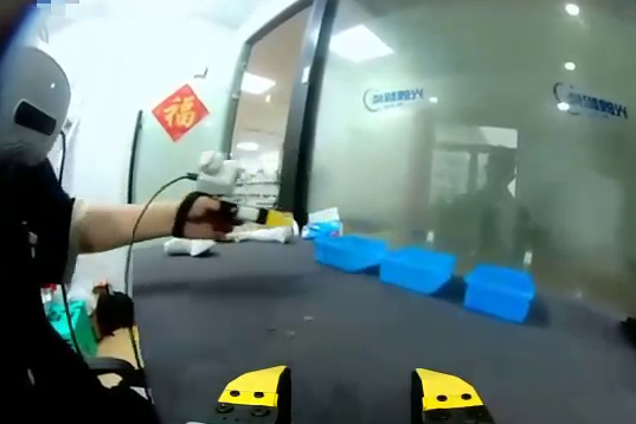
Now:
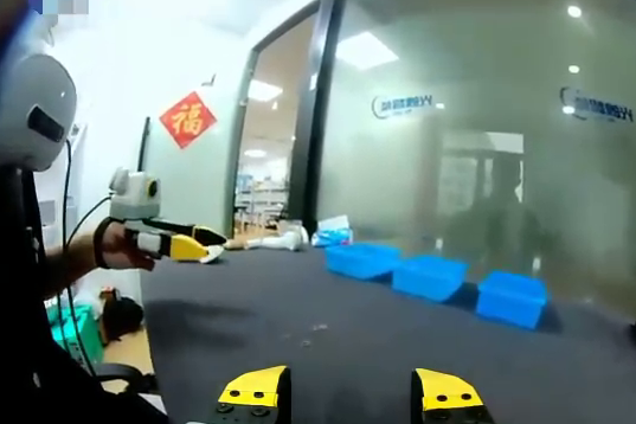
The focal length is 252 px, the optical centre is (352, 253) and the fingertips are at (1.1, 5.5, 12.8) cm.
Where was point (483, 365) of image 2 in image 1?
[472, 359]
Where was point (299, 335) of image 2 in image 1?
[284, 326]
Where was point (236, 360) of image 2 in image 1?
[225, 353]
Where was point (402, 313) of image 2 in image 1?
[390, 305]
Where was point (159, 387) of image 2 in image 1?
[149, 381]
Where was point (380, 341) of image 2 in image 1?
[368, 333]
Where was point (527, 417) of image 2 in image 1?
[521, 412]
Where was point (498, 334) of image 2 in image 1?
[485, 327]
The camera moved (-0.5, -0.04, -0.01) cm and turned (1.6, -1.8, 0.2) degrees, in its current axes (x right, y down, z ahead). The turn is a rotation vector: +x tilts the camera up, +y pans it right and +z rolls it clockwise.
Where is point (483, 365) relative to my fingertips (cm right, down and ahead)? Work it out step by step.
In image 1: (472, 359)
Lens distortion: too large to triangulate
Estimated depth ≈ 22.9 cm
Right of the camera ≈ 14.4 cm
Down from the camera ≈ 12.2 cm
From the fingertips = (right, down, depth) - fingertips = (14.4, 12.2, 22.9) - (1.1, 5.5, 12.8) = (13.3, 6.7, 10.1) cm
Would the fingertips close on that exact spot? no
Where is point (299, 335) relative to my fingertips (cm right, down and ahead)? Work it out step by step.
In image 1: (284, 326)
Lens distortion: small
Corrected for the turn = (284, 326) rotated by (-1.6, 1.8, -0.2) degrees = (292, 333)
Shift in x = 292 - 299 = -7 px, too small to triangulate
Estimated depth ≈ 27.9 cm
Right of the camera ≈ -6.2 cm
Down from the camera ≈ 9.6 cm
From the fingertips = (right, down, depth) - fingertips = (-6.2, 9.6, 27.9) - (1.1, 5.5, 12.8) = (-7.3, 4.1, 15.1) cm
Would the fingertips close on that exact spot? no
